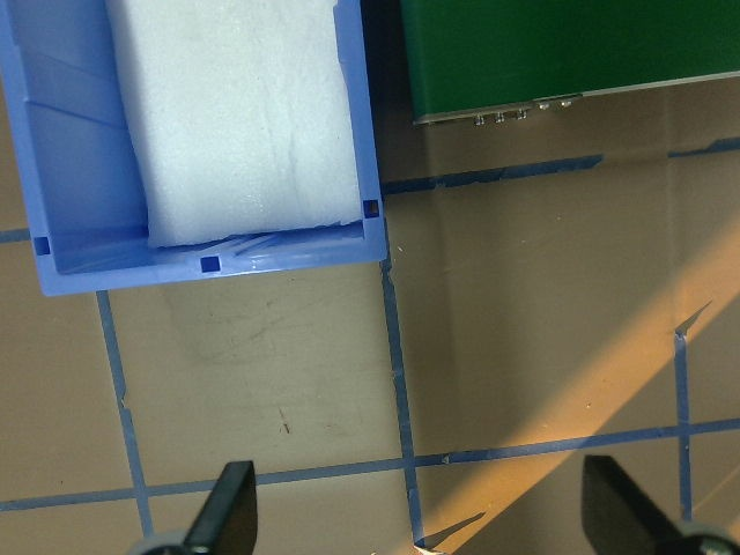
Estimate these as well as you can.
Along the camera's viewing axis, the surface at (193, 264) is 294 mm out.
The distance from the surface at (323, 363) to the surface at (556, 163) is 249 mm.
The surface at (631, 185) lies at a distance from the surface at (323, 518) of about 382 mm.
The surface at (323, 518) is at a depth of 470 mm.
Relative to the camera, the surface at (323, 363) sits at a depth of 450 mm.
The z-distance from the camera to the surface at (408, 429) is 458 mm.
